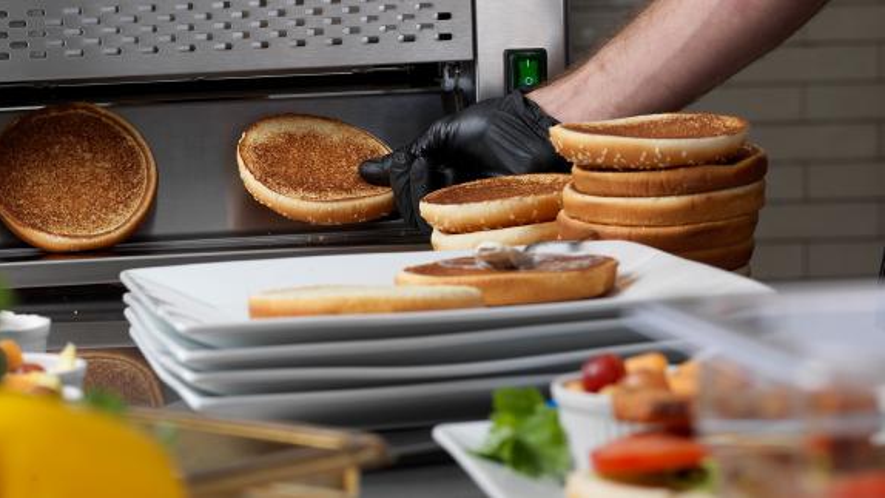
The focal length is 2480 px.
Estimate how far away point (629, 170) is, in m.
1.88
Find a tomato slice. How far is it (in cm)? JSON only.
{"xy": [648, 455], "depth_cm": 105.3}
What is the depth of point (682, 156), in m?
1.84
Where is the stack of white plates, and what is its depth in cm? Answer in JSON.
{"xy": [381, 344], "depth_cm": 127.6}
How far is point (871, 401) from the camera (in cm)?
83.6
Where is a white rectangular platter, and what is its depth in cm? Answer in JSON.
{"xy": [233, 287], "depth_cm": 153.4}
